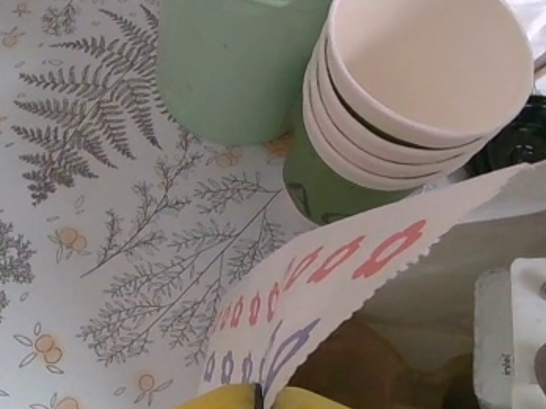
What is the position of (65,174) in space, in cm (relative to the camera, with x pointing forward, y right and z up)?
(36.3, -12.5, 1.8)

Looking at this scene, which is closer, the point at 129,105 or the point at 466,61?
the point at 466,61

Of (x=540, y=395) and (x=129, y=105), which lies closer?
(x=540, y=395)

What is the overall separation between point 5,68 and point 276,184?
0.617 ft

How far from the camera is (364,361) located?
0.311 metres

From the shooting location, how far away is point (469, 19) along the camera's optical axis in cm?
27.5

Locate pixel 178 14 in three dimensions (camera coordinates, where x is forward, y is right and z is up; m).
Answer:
(0.307, -0.048, 0.096)

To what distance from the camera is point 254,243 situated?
371 millimetres

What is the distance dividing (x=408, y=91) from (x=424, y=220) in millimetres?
237

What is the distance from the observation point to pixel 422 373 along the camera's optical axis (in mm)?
317

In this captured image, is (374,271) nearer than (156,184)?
Yes

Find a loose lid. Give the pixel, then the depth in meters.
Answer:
(543, 129), 0.414 meters

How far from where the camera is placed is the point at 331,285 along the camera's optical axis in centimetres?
9.7

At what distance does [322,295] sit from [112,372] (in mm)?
261

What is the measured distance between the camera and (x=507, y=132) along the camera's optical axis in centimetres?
40.9

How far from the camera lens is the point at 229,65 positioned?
313mm

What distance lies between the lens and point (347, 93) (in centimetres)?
24.3

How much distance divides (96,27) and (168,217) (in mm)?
144
